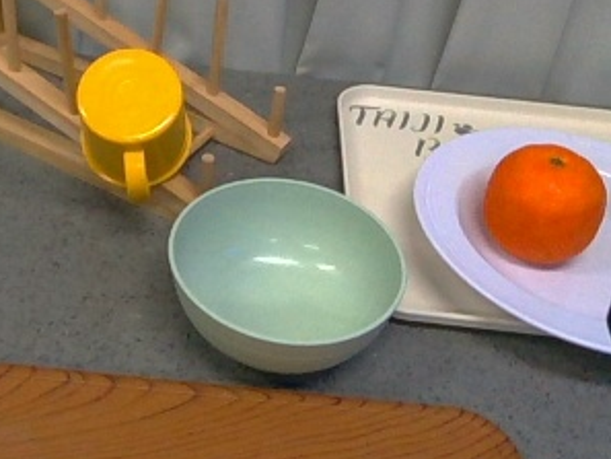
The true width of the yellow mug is seven centimetres.
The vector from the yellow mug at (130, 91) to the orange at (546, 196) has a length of twenty-seven centimetres.
